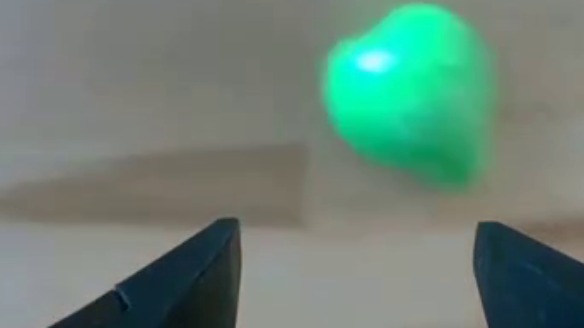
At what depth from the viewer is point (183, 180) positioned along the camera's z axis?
17.4 cm

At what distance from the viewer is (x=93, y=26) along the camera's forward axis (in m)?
0.15

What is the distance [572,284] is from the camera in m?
0.07

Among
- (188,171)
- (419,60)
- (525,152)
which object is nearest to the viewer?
(419,60)

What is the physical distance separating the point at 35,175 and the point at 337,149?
0.302 feet

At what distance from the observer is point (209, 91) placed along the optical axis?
163mm

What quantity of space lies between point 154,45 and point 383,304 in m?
0.13

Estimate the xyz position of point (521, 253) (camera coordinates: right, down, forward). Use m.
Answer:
(0.036, 0.014, 0.086)

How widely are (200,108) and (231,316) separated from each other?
0.08 m

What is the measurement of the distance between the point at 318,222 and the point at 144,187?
5.9 centimetres

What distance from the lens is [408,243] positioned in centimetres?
20.2

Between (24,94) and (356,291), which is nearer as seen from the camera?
(24,94)

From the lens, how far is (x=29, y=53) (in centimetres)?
14.9

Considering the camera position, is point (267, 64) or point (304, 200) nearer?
point (267, 64)

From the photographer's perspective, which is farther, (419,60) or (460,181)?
(460,181)

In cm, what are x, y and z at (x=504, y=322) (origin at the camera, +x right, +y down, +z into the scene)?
(3.5, 2.6, 9.0)

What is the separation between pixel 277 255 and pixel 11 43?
4.15 inches

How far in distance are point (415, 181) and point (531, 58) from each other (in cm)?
5.5

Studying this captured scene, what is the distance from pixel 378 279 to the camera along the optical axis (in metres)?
0.21

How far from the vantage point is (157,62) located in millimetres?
156

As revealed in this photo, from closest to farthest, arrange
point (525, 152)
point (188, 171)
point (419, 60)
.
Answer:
point (419, 60), point (188, 171), point (525, 152)

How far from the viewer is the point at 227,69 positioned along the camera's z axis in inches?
6.33

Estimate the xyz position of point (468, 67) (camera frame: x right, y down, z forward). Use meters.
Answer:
(0.052, -0.029, 0.162)
